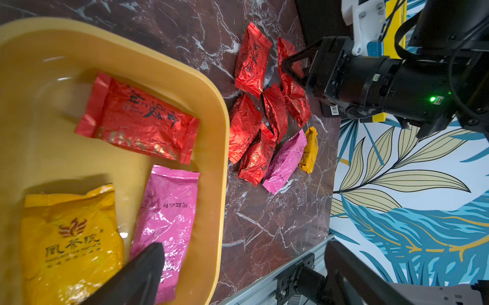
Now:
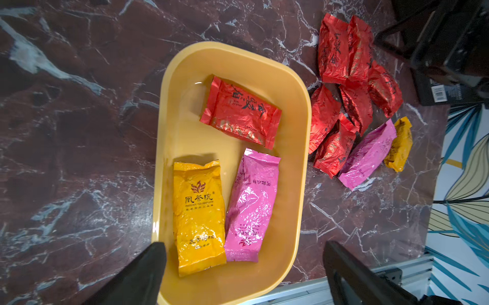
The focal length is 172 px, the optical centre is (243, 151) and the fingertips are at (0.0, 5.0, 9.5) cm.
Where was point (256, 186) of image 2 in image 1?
[169, 211]
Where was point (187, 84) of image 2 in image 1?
[50, 77]
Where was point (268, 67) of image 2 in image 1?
[172, 68]
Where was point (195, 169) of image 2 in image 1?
[69, 201]
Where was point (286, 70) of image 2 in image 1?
[196, 74]
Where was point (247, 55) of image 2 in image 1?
[141, 51]
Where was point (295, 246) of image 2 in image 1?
[216, 269]
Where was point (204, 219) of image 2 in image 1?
[84, 272]
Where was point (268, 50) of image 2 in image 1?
[183, 49]
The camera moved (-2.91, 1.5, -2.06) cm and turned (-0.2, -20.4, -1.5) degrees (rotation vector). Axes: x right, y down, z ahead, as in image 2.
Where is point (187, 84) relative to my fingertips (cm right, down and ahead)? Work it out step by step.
Match in image 1: (50, 77)
Lens distortion: small
Corrected for the turn = (50, 77) rotated by (0.2, 20.4, 1.5) degrees = (153, 91)
Parallax in x = 153 - 187 = -34 px
Pixels from centre = 153 - 243 = -90 px
Depth = (focal length × move right - pixels from centre × move ahead) / parallax = (172 × (-2.91) - (-90) × (-2.06)) / (-34) = (-500.52 - 185.4) / (-34) = -685.92 / (-34) = 20.2 cm
Right of the camera ≈ -6.6 cm
Down from the camera ≈ -7.5 cm
From the fingertips = (right, down, depth) - fingertips = (-6.6, -7.5, 20.2) - (0.0, 5.0, 9.5) = (-6.6, -12.5, 10.7) cm
Between the fingers? no
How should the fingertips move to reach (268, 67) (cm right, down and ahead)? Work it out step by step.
Match in image 1: (172, 68)
Lens distortion: small
Corrected for the turn = (172, 68) rotated by (0.2, 20.4, 1.5) degrees = (239, 72)
Parallax in x = 239 - 268 = -29 px
Pixels from centre = 239 - 243 = -4 px
Depth = (focal length × move right - pixels from centre × move ahead) / parallax = (172 × (-2.91) - (-4) × (-2.06)) / (-29) = (-500.52 - 8.24) / (-29) = -508.76 / (-29) = 17.5 cm
Right of the camera ≈ 2.6 cm
Down from the camera ≈ -8.2 cm
From the fingertips = (right, down, depth) - fingertips = (2.6, -8.2, 17.5) - (0.0, 5.0, 9.5) = (2.6, -13.2, 8.0) cm
Between the fingers? no
